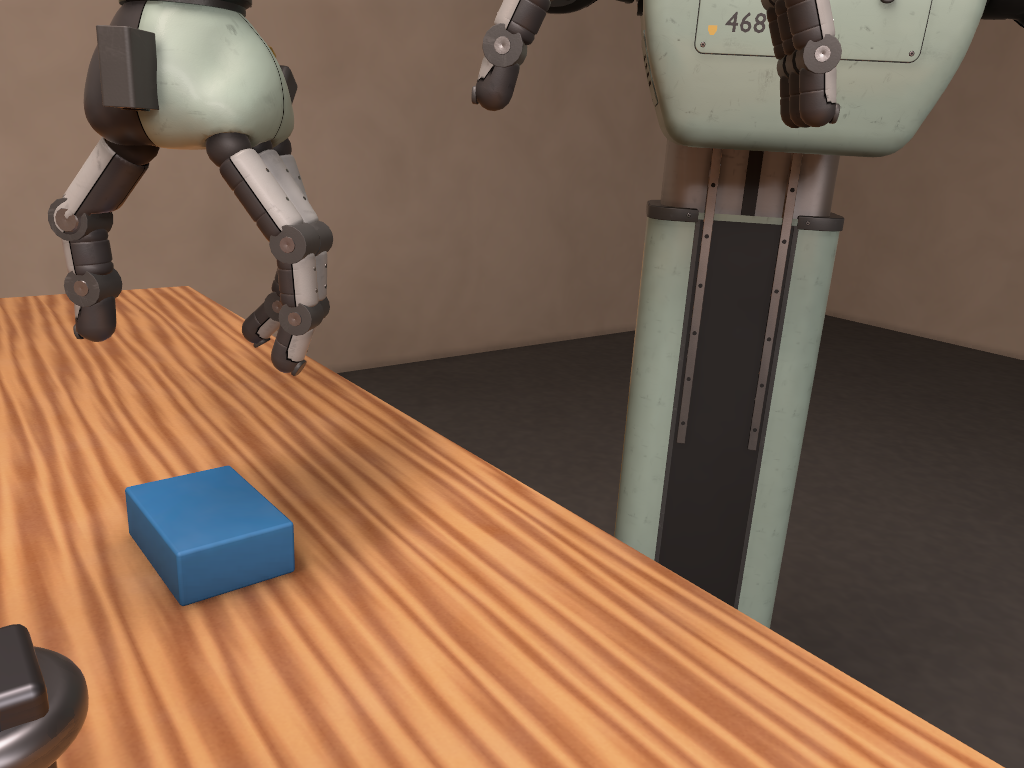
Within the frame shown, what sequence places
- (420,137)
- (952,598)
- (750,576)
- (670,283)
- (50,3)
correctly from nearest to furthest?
(670,283) < (750,576) < (952,598) < (50,3) < (420,137)

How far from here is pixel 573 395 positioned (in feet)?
10.712

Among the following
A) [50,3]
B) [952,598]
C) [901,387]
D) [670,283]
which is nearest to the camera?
[670,283]

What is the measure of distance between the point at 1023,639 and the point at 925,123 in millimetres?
3608

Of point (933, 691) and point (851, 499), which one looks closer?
point (933, 691)

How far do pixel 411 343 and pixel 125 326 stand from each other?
2.673 meters

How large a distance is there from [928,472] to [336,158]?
2.431 meters

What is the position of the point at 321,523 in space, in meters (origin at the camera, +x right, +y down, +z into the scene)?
(-0.115, 0.084, 0.482)

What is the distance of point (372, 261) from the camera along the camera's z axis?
333.4 centimetres

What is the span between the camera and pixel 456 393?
3.205 metres

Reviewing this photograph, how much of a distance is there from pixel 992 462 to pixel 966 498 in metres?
0.417

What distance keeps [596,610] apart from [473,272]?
3321 mm

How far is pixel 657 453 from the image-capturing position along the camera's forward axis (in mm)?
1055

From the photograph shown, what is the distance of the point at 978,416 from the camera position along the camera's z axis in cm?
330.0

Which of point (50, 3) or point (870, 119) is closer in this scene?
point (870, 119)

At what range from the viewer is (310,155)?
305.1 centimetres

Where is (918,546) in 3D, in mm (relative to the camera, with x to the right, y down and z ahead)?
(1104, 442, 2173)

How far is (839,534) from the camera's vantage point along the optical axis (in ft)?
7.265

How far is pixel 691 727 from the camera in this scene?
1.088ft

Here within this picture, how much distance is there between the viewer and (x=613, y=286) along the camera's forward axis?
424.2 cm

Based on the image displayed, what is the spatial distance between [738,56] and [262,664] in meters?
0.651

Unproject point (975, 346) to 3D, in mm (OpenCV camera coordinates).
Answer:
(2586, -209, 4462)

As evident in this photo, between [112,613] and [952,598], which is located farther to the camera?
[952,598]
